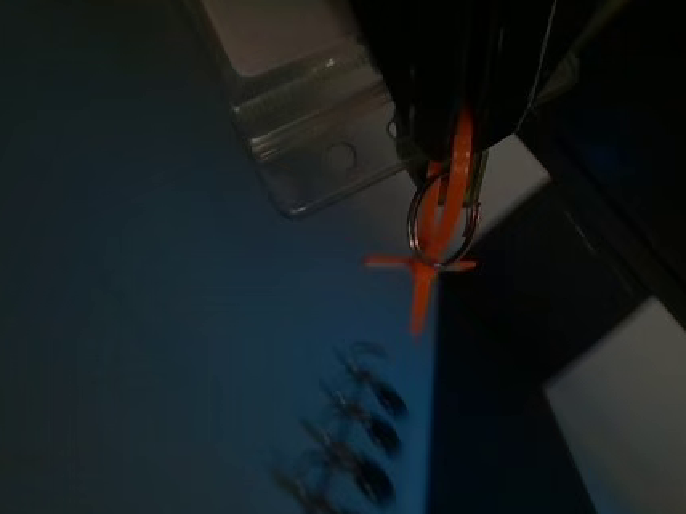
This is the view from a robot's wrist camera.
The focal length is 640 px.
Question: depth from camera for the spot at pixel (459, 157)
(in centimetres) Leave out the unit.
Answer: 10

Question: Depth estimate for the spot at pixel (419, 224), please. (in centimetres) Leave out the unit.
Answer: 12

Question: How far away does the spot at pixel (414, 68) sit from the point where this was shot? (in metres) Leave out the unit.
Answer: 0.08

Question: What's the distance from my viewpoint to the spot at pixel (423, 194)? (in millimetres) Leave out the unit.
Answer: 111

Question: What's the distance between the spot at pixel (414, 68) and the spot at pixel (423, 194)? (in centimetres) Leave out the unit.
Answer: 3

